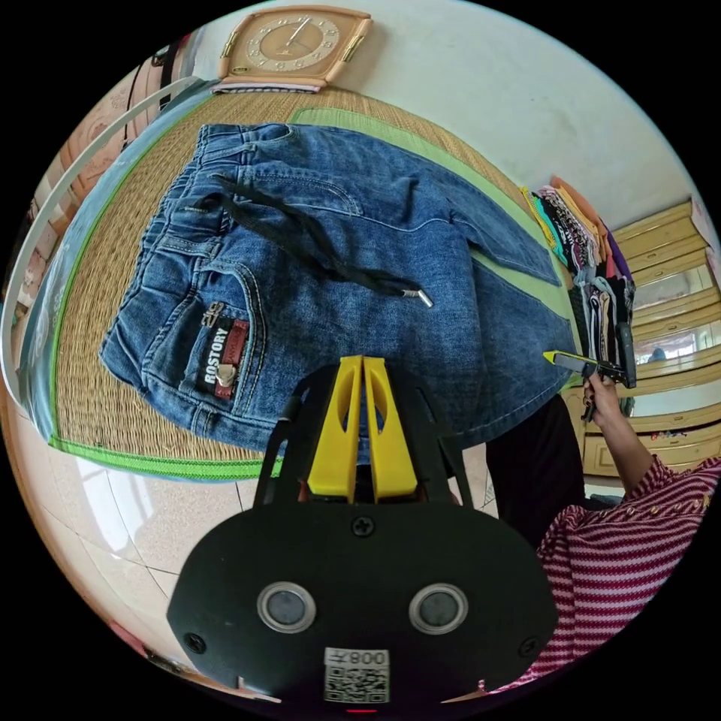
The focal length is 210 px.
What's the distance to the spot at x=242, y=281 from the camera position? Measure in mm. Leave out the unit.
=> 134
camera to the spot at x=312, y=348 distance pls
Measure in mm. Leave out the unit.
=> 163
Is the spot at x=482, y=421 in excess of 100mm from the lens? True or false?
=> True
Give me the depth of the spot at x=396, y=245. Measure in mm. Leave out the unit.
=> 233
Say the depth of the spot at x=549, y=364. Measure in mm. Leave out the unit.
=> 363
